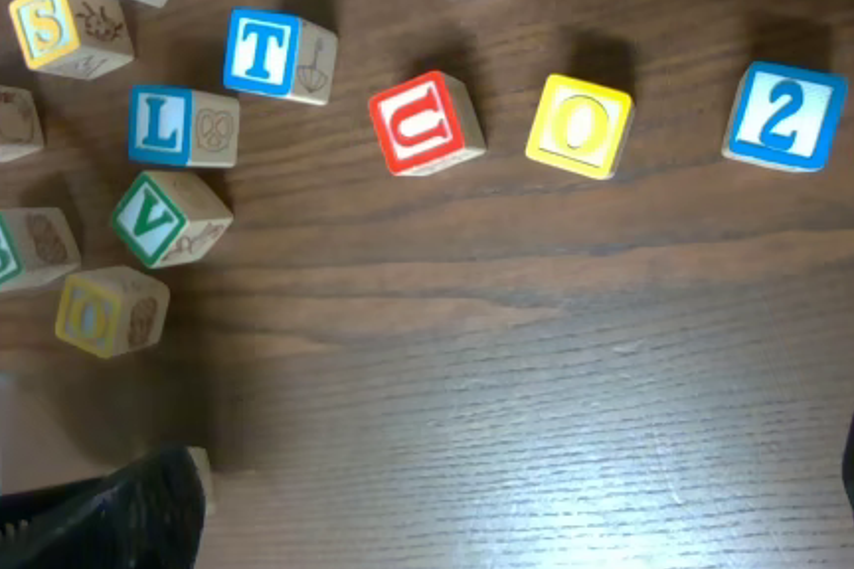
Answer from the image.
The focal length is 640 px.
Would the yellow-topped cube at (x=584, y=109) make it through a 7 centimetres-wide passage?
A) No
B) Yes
B) Yes
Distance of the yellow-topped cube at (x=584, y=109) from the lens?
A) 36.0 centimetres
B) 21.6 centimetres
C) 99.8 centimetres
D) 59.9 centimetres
B) 21.6 centimetres
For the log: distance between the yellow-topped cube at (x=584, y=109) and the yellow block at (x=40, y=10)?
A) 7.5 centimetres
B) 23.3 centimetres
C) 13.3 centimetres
B) 23.3 centimetres
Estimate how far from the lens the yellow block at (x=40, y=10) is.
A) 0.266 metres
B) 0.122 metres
A) 0.266 metres
